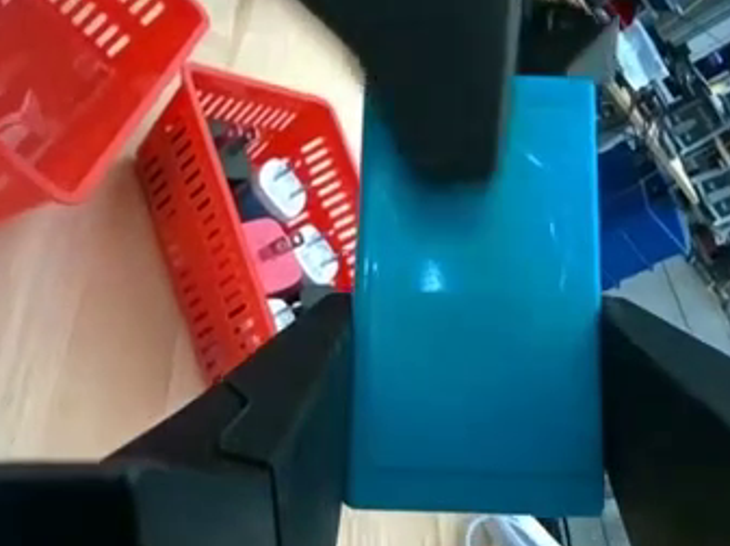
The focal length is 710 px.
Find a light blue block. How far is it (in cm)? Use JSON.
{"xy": [477, 271], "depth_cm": 9.5}
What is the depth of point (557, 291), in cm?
9.4
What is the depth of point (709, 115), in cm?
513.4
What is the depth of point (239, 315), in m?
0.29
